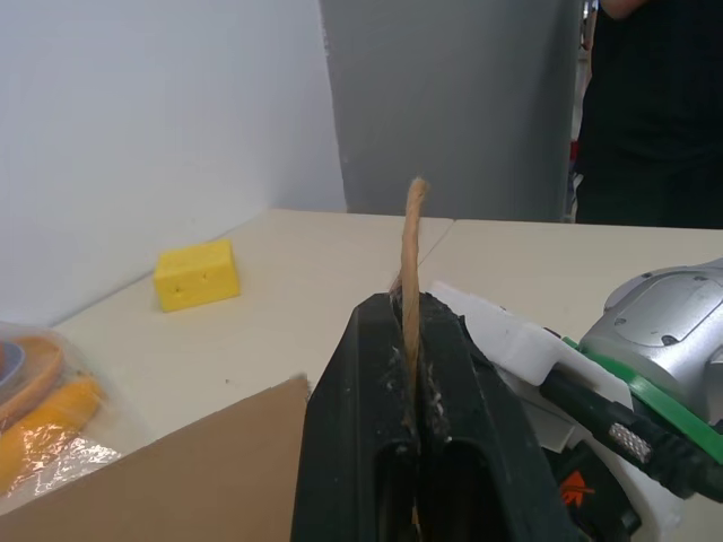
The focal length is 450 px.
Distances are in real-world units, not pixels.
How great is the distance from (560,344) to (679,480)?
40 mm

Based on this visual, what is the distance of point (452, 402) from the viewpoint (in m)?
0.060

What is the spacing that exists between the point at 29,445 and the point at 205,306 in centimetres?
26.4

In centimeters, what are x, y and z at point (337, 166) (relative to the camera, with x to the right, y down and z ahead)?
(-5.8, -25.2, 105.4)

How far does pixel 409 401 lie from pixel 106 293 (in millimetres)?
702

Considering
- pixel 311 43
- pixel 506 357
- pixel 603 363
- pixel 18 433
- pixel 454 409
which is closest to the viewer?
pixel 454 409

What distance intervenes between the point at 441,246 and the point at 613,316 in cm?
45.5

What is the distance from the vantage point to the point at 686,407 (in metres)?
0.146

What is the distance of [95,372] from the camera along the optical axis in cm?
46.7

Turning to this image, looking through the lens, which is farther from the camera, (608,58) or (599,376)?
(608,58)

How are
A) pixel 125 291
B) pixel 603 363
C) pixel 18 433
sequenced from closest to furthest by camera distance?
pixel 603 363 → pixel 18 433 → pixel 125 291

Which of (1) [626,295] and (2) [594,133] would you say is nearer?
(1) [626,295]

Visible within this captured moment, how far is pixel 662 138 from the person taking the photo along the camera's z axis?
0.893m

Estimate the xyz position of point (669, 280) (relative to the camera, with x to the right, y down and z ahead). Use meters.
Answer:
(0.131, 0.003, 0.188)

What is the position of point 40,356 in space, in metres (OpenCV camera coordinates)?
(-0.293, 0.076, 0.401)

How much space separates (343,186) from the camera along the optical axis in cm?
111.3

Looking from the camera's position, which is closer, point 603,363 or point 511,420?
point 511,420

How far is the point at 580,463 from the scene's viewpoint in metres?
0.138

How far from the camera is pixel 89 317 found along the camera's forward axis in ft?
1.896

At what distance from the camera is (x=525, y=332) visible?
0.390ft

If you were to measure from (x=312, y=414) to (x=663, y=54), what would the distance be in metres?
1.105

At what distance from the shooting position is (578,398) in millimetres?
122

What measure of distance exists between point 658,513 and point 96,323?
60.7 centimetres
